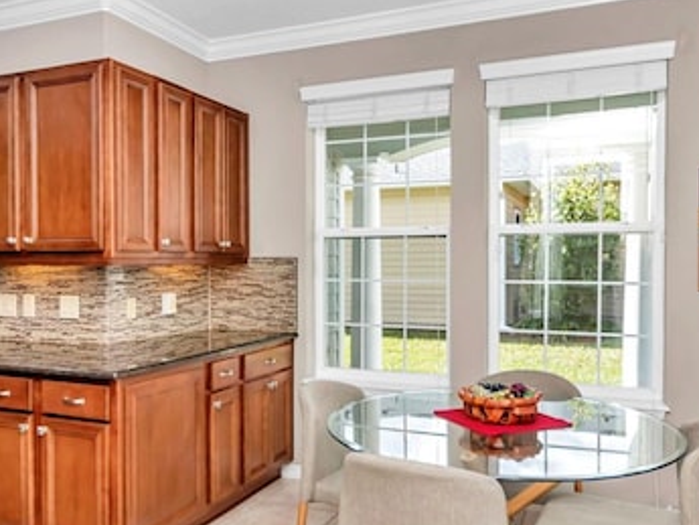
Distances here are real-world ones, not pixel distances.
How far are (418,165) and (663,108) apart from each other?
51.7 inches

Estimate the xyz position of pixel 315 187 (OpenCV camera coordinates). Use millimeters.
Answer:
(-218, -463, 4216)

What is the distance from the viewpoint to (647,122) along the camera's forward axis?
3.48 m

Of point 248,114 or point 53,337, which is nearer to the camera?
point 53,337

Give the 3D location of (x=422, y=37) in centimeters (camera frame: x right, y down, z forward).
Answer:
(41, -127, 388)

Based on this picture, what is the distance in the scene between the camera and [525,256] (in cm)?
370

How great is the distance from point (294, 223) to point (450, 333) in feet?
3.90

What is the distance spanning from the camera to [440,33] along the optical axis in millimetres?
3837

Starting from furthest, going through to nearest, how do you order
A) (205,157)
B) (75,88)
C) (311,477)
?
(205,157)
(75,88)
(311,477)

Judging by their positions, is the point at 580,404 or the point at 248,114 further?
the point at 248,114

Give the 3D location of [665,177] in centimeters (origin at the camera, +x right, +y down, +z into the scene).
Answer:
(157, -42, 340)

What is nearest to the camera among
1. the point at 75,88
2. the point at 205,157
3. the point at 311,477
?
the point at 311,477

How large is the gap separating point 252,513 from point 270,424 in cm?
57

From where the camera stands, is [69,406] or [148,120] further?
[148,120]

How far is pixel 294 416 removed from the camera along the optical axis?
424cm

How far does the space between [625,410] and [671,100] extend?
1.62 metres

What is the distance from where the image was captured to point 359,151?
417 centimetres

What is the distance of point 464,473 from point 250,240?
9.36 feet

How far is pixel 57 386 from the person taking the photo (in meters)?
2.87

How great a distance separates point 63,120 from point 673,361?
127 inches

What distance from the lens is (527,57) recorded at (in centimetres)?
363

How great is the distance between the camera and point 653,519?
2.26 metres

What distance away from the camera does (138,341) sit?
370 centimetres
